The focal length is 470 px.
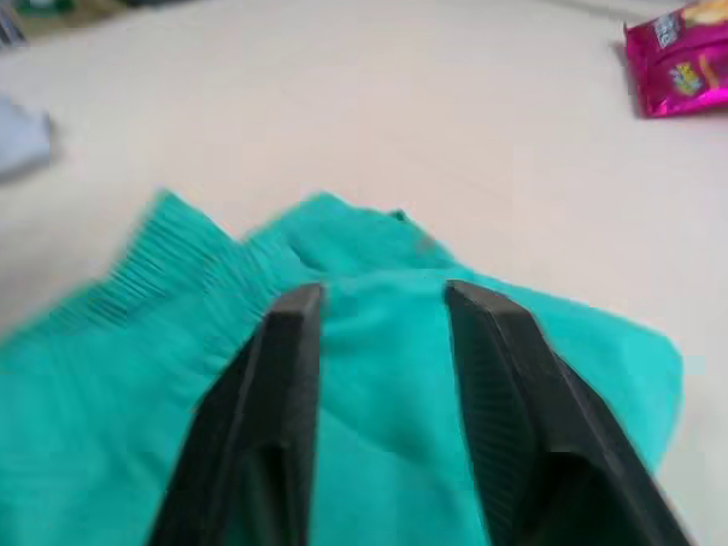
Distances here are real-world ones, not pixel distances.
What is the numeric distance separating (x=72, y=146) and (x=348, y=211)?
24.0 centimetres

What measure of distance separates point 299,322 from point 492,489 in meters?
0.039

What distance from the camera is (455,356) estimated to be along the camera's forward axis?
0.095 m

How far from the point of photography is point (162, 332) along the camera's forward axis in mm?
196

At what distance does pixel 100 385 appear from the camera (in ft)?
0.596

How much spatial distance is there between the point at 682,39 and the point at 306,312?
417 millimetres

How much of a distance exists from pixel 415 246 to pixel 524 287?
57 mm

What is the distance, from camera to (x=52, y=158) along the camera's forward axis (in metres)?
0.340

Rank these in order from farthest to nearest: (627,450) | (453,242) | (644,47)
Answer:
(644,47) → (453,242) → (627,450)

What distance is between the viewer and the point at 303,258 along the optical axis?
0.745ft

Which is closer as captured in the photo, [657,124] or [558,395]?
[558,395]

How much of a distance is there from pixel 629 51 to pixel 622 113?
10.2 centimetres

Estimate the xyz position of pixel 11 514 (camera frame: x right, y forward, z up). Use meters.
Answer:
(-0.112, 0.148, -0.077)

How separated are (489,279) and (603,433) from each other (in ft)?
0.477

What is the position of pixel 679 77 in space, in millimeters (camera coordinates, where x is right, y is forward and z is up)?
(223, 336, 138)

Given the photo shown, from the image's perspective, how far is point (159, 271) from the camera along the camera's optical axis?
0.726 ft

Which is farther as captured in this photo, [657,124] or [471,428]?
[657,124]

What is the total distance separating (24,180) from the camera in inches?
12.67

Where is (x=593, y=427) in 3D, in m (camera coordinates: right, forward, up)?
(0.029, 0.060, -0.020)

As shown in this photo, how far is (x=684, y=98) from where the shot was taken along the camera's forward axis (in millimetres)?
325

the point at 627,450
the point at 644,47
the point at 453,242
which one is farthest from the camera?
the point at 644,47

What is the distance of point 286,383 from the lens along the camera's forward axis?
65 millimetres
